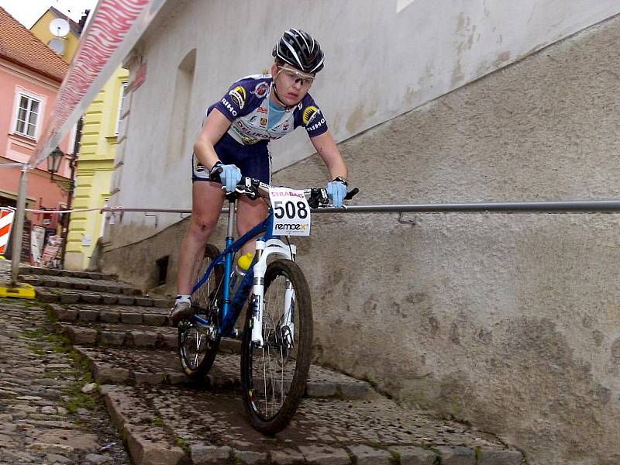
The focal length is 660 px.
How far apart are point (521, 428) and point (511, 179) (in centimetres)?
110

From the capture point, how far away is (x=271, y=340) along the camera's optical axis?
271cm

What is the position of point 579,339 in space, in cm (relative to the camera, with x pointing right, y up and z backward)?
(104, -41, -253)

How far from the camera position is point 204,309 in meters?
3.45

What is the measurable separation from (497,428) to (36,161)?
5.70 metres

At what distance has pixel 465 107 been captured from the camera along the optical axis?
3385 mm

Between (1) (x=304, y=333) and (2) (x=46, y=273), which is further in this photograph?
(2) (x=46, y=273)

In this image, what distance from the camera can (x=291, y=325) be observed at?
2.64 m

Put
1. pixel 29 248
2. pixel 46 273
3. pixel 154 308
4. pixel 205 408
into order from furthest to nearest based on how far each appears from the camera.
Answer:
1. pixel 29 248
2. pixel 46 273
3. pixel 154 308
4. pixel 205 408

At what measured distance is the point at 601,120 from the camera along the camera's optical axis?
264 centimetres

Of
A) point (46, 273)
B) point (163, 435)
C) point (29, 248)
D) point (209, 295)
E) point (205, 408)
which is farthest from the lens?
point (29, 248)

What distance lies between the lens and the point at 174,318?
3.48 metres

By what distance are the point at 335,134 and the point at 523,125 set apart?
1.77 meters

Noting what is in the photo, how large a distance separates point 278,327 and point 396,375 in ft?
3.35

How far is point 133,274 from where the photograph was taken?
8578mm

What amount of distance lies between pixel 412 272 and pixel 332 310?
2.51ft

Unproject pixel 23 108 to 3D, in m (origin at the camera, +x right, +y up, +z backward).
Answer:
(-10.68, 4.61, -24.47)

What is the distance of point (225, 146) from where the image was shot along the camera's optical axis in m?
3.51

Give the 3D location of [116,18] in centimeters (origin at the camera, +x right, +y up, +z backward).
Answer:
(-120, 133, -407)

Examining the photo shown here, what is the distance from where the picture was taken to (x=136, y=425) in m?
2.52

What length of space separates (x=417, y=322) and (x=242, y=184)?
3.95 ft

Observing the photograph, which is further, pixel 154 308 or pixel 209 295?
pixel 154 308

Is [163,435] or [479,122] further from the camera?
[479,122]
